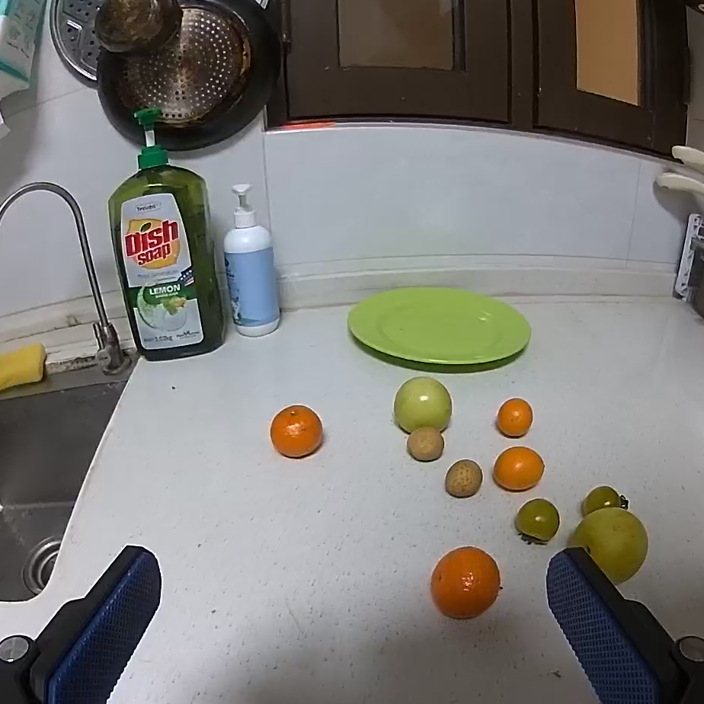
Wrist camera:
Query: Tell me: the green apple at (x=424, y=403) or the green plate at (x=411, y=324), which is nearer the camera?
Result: green apple
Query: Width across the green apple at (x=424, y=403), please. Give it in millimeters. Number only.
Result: 47
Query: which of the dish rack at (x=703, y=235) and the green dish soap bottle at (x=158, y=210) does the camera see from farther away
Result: dish rack
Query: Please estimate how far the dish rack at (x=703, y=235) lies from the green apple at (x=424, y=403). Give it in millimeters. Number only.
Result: 689
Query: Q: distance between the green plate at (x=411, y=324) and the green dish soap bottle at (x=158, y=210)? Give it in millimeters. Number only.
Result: 330
